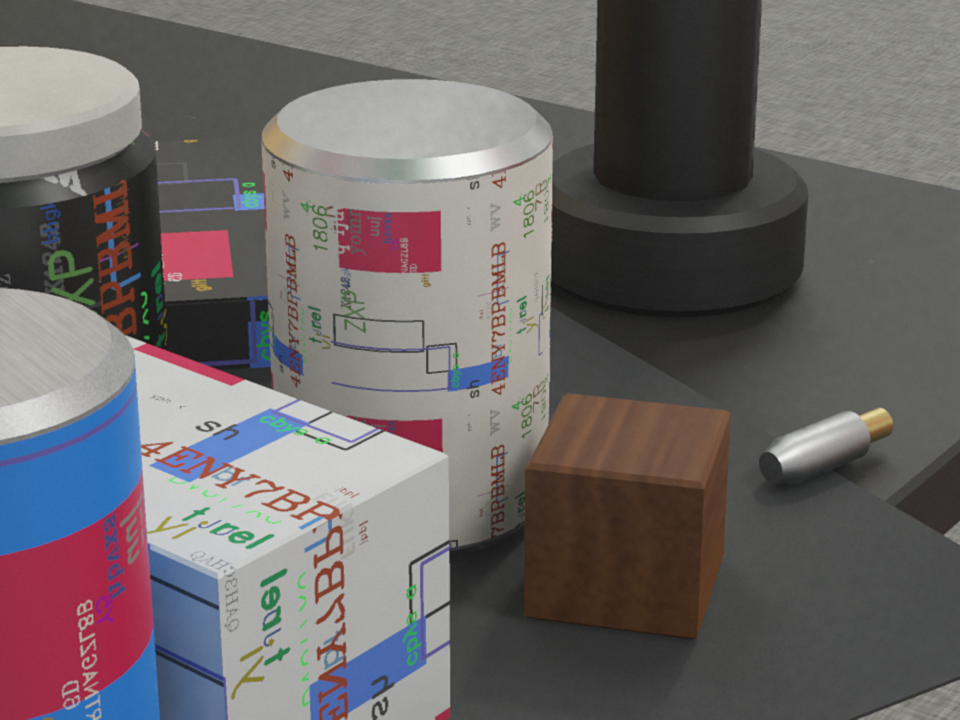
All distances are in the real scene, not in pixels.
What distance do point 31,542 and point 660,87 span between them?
377 millimetres

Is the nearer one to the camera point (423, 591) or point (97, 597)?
point (97, 597)

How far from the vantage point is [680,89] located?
28.12 inches

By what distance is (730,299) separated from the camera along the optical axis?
726mm

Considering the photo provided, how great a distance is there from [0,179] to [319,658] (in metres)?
0.17

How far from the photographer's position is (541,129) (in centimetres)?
55.9

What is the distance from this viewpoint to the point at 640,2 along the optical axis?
0.71m

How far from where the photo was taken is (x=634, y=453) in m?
0.54

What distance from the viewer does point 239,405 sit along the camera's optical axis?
0.50m

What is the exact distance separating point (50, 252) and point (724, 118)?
0.25m

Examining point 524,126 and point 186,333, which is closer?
point 524,126

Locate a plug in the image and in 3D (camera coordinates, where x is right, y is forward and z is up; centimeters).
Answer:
[823,446], at (9.5, 61.4, -2.4)

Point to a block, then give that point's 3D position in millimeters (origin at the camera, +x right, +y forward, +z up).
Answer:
(626, 515), at (35, 531, -37)

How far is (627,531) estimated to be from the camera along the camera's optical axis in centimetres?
53.3

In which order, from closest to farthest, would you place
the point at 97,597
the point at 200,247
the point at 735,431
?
the point at 97,597, the point at 735,431, the point at 200,247

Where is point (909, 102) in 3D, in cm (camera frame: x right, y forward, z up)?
(70.5, 363.7, 42.3)

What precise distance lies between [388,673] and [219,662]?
0.06 metres

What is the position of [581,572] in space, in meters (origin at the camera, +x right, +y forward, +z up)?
(0.025, 0.540, -0.052)

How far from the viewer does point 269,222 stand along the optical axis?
56.1cm
